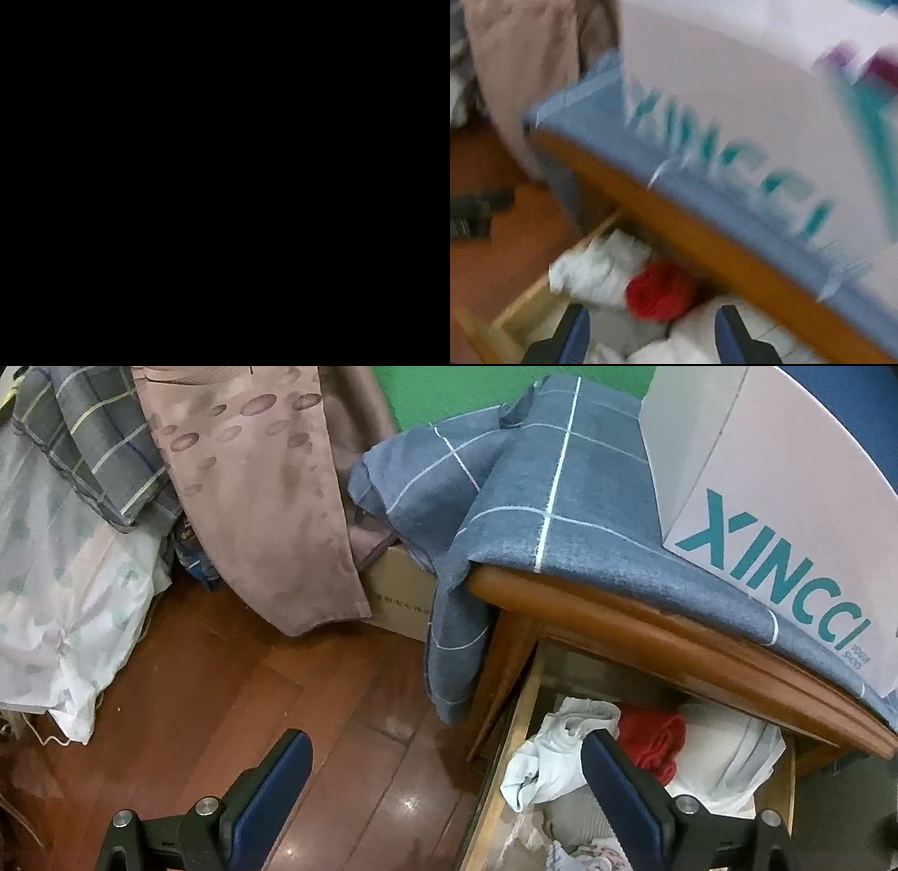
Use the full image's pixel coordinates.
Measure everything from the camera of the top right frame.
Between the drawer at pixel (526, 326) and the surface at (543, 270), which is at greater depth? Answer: surface at (543, 270)
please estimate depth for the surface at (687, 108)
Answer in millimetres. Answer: 207
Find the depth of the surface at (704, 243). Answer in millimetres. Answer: 207
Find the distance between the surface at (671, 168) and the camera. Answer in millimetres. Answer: 220
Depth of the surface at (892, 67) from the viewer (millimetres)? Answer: 144
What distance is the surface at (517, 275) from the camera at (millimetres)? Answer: 677
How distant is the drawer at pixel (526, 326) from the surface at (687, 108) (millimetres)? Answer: 303
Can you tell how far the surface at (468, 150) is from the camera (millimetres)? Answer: 952
